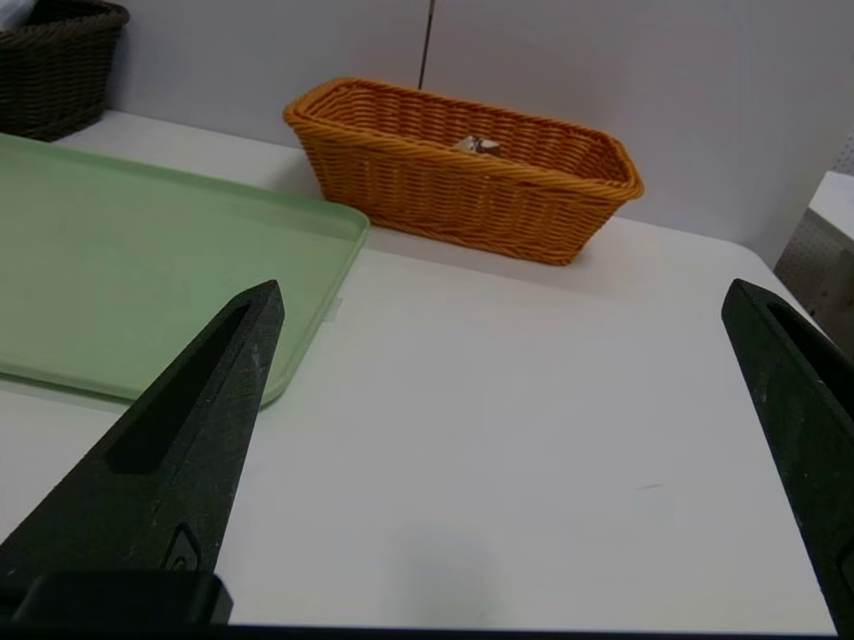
Input: Would turning the camera right swing it toward or away from the dark basket at x=13, y=83?
Output: away from
Input: Does the dark basket at x=13, y=83 come before or after the image centre in a left-to-right scan?
Output: before
